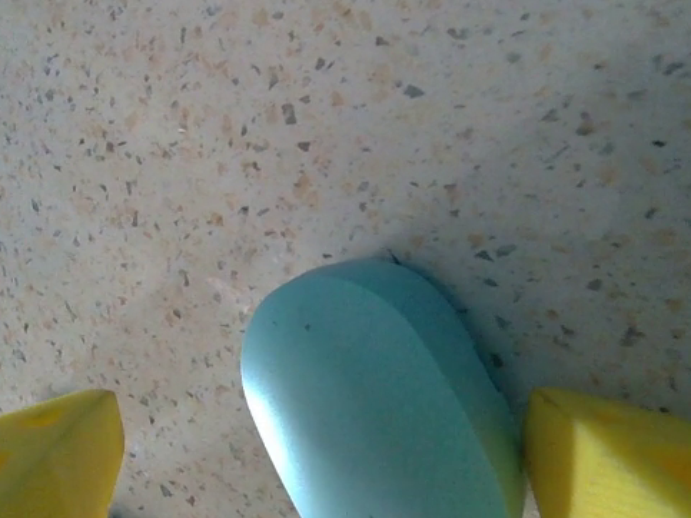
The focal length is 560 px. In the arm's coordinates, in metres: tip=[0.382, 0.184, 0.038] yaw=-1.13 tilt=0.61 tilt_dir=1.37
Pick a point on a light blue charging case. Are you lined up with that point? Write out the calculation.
Light blue charging case: pixel (375, 417)
Where the gripper would land if lowered straight down: (320, 416)
Gap right in the picture ≈ 0.010 m
Gap up in the picture ≈ 0.002 m
Picture right, in the arm's axes = (cos(yaw), sin(yaw)) = (cos(-1.13), sin(-1.13)) = (0.427, -0.904)
Picture up, in the arm's axes = (-sin(yaw), cos(yaw)) = (0.904, 0.427)
Move = gap right × picture right + gap up × picture up = 0.010 × (0.427, -0.904) + 0.002 × (0.904, 0.427) = (0.006, -0.008) m
Goal = tip + move = (0.382, 0.184) + (0.006, -0.008) = (0.388, 0.176) m
Length of the move = √(0.006² + (-0.008)²) = 0.010 m
Lined up (within 0.02 m)? 0.010 < 0.02, so yes
